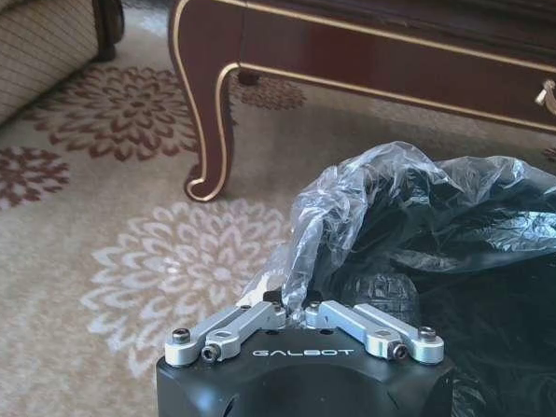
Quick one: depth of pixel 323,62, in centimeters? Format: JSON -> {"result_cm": 59.5}
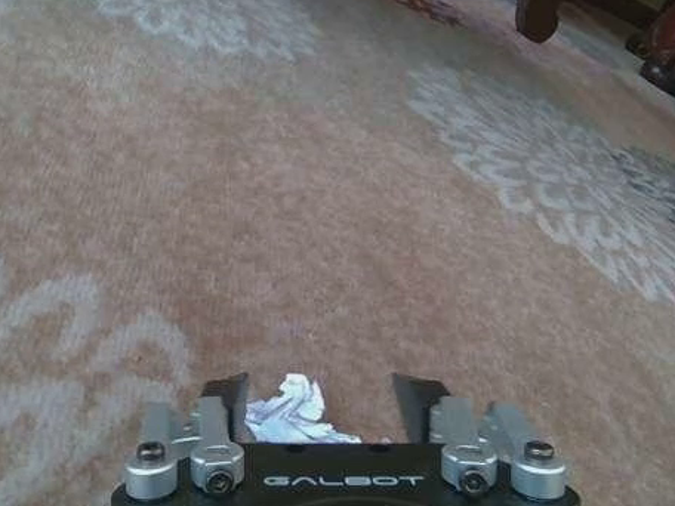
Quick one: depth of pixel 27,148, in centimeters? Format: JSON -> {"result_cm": 28.7}
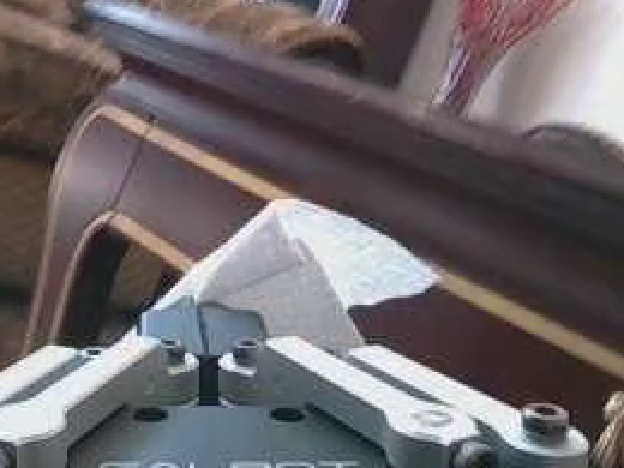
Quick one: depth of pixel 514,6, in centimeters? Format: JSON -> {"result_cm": 295.1}
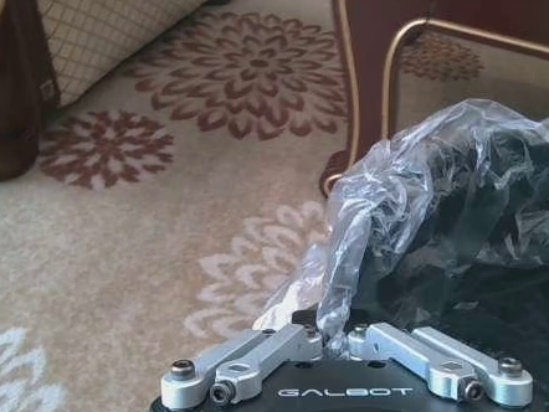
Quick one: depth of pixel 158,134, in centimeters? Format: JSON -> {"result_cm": 86.6}
